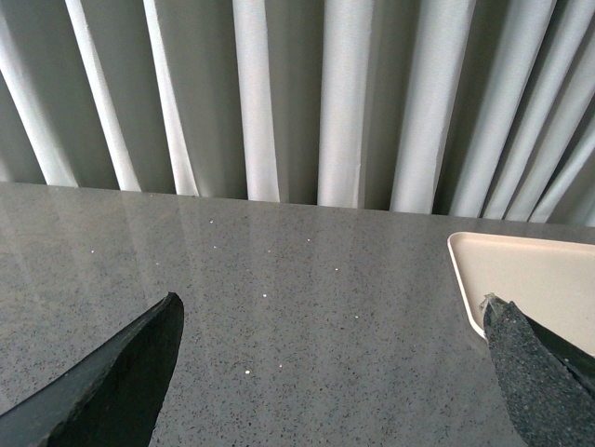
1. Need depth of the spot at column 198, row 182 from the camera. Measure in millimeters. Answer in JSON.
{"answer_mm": 669}
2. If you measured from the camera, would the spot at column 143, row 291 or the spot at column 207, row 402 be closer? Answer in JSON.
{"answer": "spot at column 207, row 402"}
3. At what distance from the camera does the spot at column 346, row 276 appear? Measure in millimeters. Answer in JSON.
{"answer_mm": 495}
